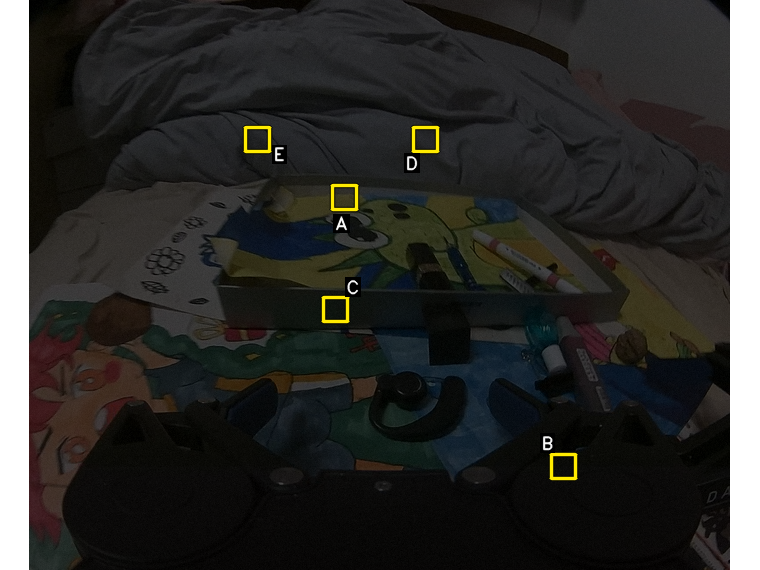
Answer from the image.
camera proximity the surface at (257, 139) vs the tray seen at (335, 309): the tray seen at (335, 309)
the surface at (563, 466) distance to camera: 0.056 m
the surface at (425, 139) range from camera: 0.406 m
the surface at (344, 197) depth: 0.402 m
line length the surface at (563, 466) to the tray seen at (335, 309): 0.170 m
